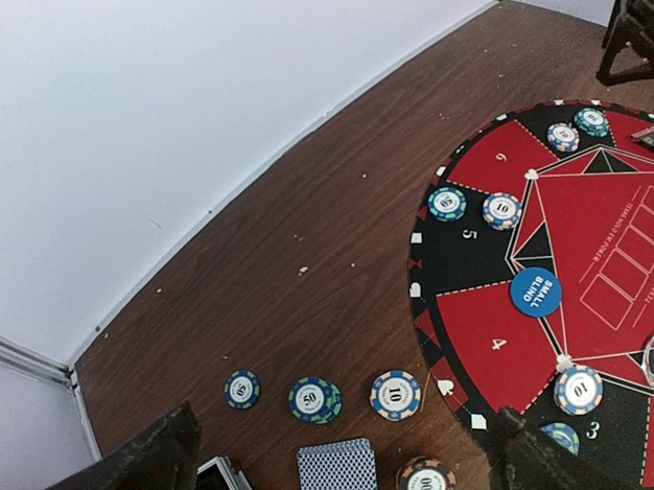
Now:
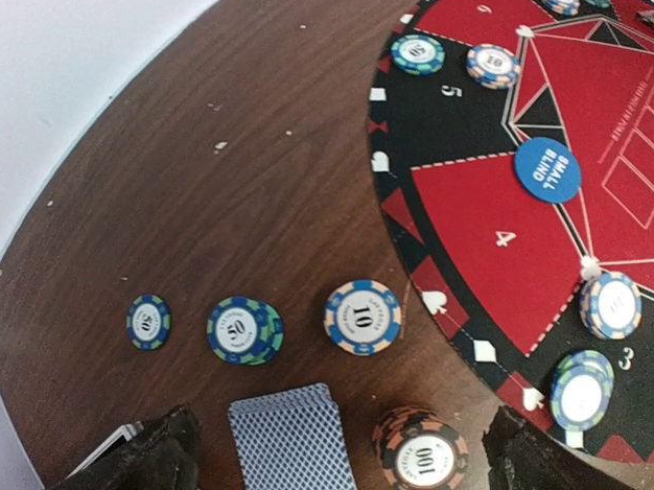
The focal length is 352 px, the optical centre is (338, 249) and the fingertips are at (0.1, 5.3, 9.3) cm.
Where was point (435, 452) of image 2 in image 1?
[433, 481]
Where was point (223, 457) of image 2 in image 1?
[287, 486]
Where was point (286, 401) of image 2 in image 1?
[339, 448]
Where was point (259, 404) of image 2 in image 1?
[320, 449]
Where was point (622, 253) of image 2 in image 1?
[592, 350]
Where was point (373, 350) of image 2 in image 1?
[400, 416]
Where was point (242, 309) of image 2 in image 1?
[315, 386]
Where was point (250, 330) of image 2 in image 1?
[319, 399]
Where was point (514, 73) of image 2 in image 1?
[516, 217]
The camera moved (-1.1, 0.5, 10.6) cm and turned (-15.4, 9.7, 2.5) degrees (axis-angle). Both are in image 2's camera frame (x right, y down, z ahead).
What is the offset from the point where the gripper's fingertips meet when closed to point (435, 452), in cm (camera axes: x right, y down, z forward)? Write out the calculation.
Same point in image 1: (433, 481)
Lens distortion: too large to triangulate
Depth by eye ≈ 13.9 cm
Right of the camera ≈ 4.4 cm
Down from the camera ≈ 9.3 cm
Offset = (right, down, depth) − fingertips = (4.4, 9.3, 13.9) − (0.1, 5.3, 9.3) = (4.3, 4.0, 4.6) cm
Would closing now pinch that exact spot? no
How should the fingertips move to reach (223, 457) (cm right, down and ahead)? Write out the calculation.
Same point in image 1: (287, 486)
Lens distortion: too large to triangulate
Depth by eye ≈ 19.1 cm
Right of the camera ≈ -7.4 cm
Down from the camera ≈ 13.3 cm
Offset = (right, down, depth) − fingertips = (-7.4, 13.3, 19.1) − (0.1, 5.3, 9.3) = (-7.5, 8.0, 9.8) cm
Would closing now pinch that exact spot? no
